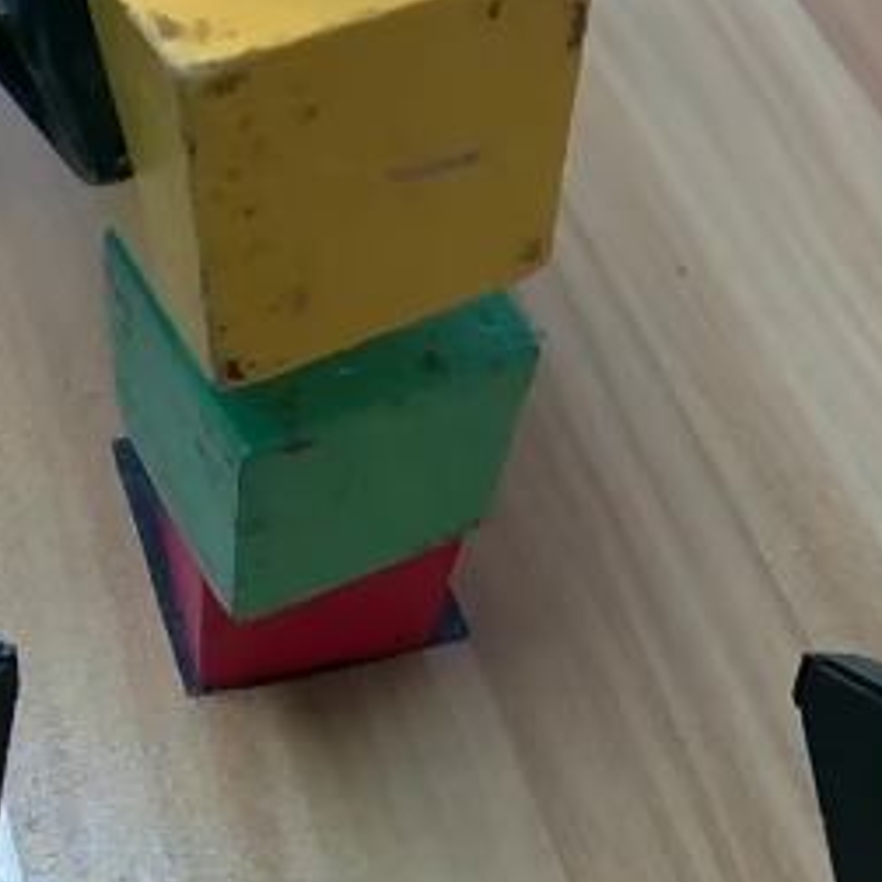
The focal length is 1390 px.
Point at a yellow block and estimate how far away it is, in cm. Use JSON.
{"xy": [320, 54], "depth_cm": 11.5}
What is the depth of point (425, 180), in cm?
12.9
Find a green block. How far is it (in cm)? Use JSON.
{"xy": [334, 460], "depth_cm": 16.2}
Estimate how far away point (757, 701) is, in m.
0.23
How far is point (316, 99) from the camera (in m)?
0.12
